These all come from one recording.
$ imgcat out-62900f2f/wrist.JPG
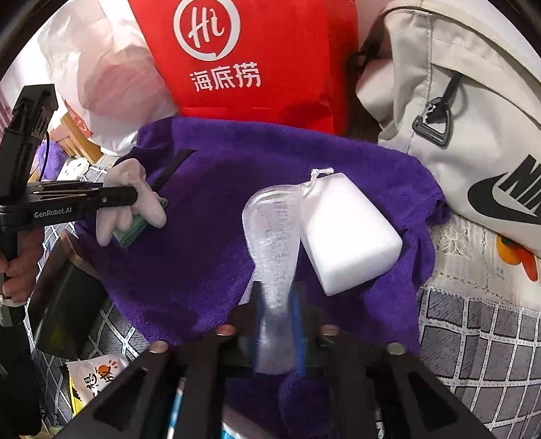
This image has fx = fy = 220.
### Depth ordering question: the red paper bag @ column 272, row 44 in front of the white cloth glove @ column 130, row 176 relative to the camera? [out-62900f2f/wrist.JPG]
yes

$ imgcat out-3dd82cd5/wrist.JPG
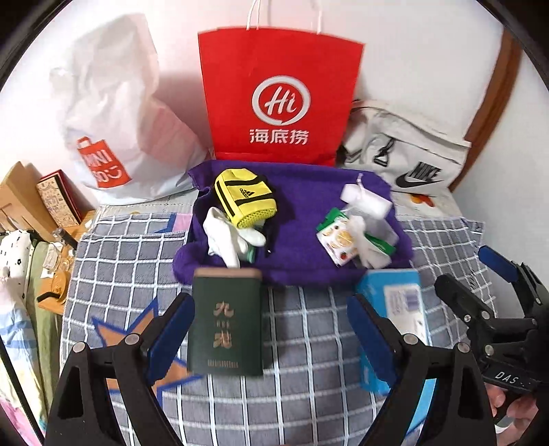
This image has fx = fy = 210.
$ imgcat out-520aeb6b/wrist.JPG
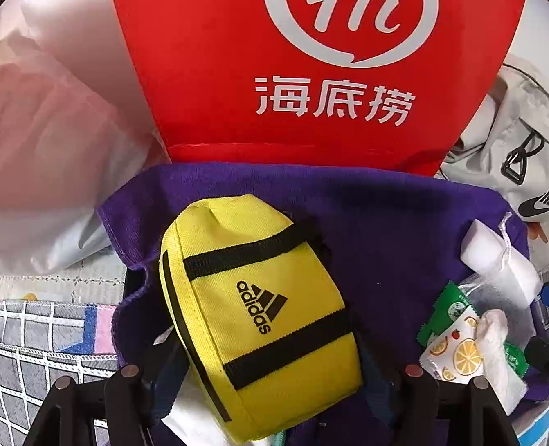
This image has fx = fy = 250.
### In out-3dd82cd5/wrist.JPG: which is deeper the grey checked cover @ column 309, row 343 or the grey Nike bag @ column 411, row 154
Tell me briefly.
It would be the grey Nike bag.

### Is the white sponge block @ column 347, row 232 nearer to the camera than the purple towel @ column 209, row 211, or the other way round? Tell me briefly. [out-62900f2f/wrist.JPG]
The white sponge block.

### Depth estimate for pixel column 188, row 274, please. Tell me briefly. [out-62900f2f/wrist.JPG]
About 16.7 centimetres from the camera.

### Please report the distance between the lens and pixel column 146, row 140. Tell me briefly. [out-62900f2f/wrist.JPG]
Its depth is about 25.9 centimetres.

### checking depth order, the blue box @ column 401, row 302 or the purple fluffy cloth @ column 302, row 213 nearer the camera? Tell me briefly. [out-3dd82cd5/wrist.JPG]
the blue box

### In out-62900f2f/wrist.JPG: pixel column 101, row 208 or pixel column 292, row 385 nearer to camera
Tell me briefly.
The nearer one is pixel column 292, row 385.

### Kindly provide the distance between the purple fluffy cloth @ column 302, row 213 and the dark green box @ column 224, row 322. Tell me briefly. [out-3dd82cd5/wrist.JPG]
~21.9 centimetres

